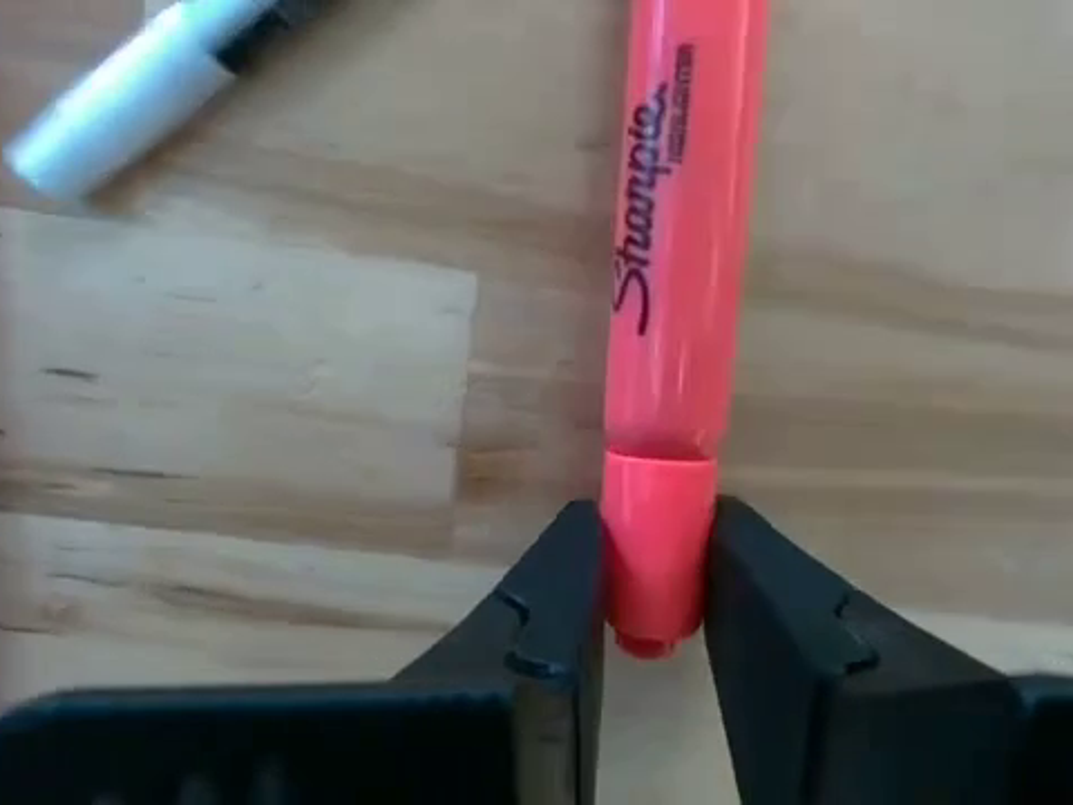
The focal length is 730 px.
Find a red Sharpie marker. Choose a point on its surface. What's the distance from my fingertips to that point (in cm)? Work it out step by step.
Where the fingertips would meet: pixel (659, 527), depth ≈ 10.9 cm
Red Sharpie marker: pixel (700, 36), depth ≈ 8.3 cm
Ahead = object depth - fingertip depth = 8.3 - 10.9 = -2.6 cm
Right of the fingertips ≈ 0.2 cm
Down from the fingertips ≈ -6.1 cm
Distance = √(ahead² + right² + down²) = √((-2.6)² + 0.2² + (-6.1)²) = 6.6 cm
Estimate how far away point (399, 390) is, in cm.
10.2
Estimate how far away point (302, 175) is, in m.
0.098
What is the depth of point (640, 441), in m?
0.091
